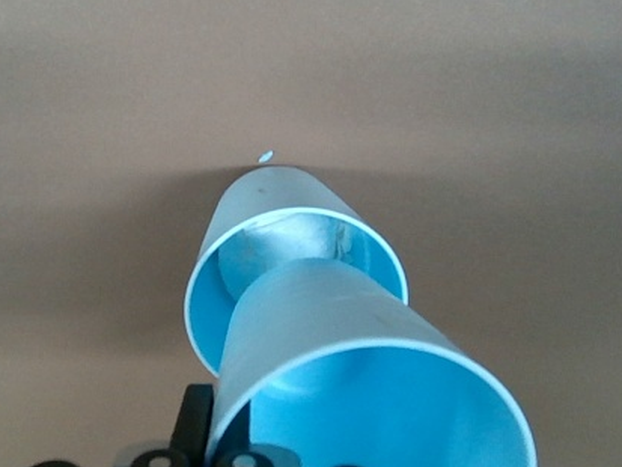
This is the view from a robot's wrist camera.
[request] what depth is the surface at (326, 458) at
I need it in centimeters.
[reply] 19cm.
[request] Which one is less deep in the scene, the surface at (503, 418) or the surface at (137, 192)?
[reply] The surface at (503, 418).
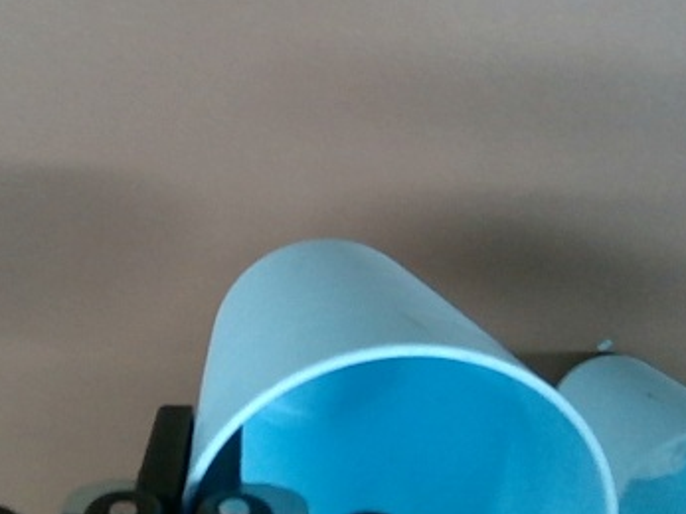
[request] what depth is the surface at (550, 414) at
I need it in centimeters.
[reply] 15cm.
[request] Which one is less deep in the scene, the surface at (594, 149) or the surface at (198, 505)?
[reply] The surface at (198, 505).
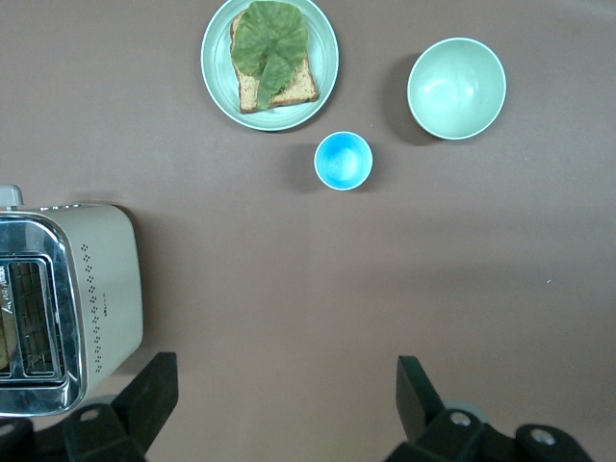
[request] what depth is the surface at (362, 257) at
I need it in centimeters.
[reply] 60cm.
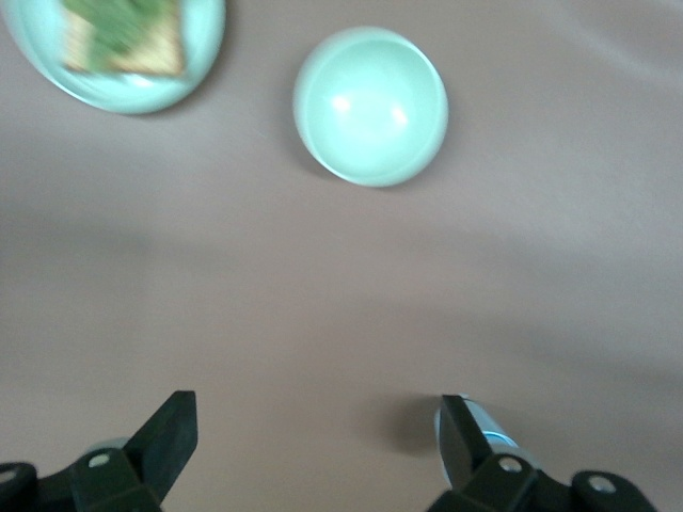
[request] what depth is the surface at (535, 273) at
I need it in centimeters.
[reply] 47cm.
